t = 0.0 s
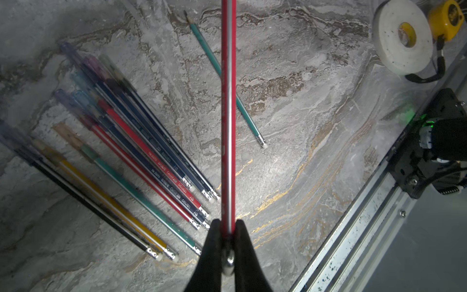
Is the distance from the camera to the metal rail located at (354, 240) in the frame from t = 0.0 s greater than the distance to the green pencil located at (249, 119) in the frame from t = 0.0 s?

Yes.

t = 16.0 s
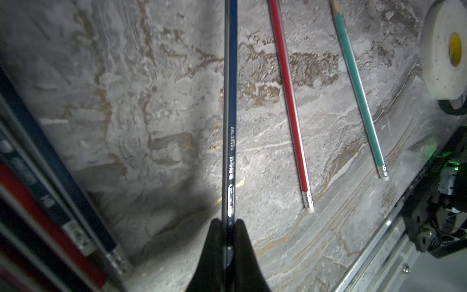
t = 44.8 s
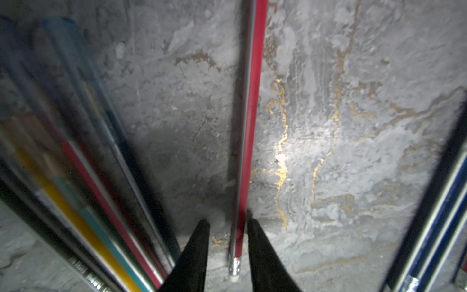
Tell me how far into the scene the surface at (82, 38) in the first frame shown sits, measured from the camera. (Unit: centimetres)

17.4 centimetres.

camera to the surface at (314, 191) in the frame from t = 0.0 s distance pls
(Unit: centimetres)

22.9 centimetres.

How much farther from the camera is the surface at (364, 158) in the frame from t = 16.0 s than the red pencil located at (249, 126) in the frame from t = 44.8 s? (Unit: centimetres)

9.7 centimetres.

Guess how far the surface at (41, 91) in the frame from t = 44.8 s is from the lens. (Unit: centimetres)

7.1 centimetres.

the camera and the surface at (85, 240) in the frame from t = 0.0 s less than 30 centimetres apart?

Yes.

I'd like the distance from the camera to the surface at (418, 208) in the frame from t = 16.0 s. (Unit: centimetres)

19.9 centimetres.

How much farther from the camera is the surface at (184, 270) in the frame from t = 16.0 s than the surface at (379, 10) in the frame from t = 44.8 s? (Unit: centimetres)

3.9 centimetres.

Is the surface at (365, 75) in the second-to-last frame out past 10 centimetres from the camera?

Yes.

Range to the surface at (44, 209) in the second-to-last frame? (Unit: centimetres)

7.7 centimetres.

